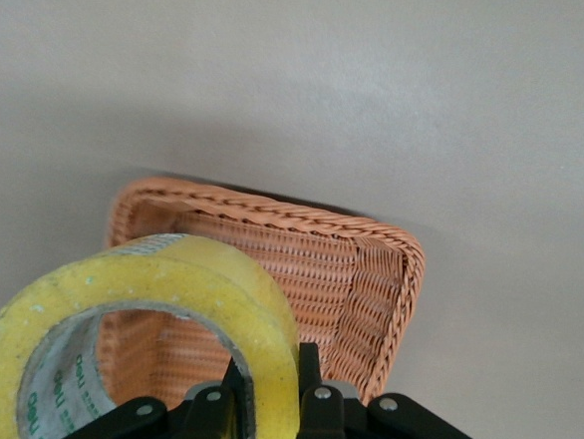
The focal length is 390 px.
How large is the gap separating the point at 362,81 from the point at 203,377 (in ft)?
1.015

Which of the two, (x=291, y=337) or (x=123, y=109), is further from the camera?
(x=123, y=109)

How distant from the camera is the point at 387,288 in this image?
322 millimetres

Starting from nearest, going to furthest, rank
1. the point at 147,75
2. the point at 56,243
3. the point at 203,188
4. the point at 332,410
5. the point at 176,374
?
1. the point at 332,410
2. the point at 203,188
3. the point at 147,75
4. the point at 56,243
5. the point at 176,374

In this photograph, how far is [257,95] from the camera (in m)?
0.318

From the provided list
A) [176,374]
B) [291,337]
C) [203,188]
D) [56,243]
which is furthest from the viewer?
[176,374]

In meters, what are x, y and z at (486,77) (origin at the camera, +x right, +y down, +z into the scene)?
(0.165, -0.120, 0.321)

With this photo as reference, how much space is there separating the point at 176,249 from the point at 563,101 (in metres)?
0.357

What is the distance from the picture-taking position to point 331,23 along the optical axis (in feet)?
1.003

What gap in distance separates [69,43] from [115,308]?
26.9 centimetres

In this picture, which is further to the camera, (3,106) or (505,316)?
(505,316)

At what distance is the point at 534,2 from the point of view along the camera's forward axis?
307 mm

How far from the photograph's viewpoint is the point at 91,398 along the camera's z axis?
160 mm

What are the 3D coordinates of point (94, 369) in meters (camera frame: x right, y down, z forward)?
(-0.086, 0.065, 0.168)

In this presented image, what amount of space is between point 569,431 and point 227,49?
54.2cm

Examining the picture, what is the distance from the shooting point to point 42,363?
129 mm

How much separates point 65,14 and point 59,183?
0.432 feet

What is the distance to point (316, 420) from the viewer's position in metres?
0.101

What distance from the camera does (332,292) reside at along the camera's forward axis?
0.362 metres

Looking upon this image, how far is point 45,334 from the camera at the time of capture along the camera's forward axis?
0.400 ft

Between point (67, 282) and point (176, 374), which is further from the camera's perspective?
point (176, 374)

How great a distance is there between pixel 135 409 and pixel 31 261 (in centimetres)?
30.2

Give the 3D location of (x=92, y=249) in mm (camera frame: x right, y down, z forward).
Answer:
(-177, 27, 345)
